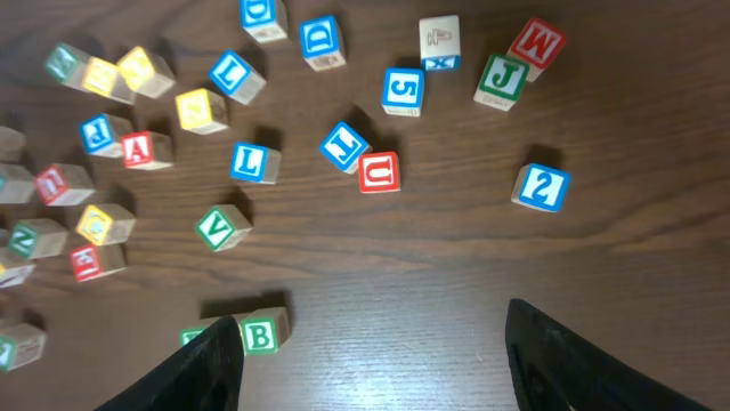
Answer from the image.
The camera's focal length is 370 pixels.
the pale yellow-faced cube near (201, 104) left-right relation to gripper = Left.
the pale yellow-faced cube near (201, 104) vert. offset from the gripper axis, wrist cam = 1.7 cm up.
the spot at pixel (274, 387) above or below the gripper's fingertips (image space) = Below.
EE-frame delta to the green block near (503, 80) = 10.5 cm to the right, 4.1 cm up and 21.7 cm forward.
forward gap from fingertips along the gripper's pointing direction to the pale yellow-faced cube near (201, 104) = 25.4 cm.
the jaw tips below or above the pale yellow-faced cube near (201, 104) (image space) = Below.
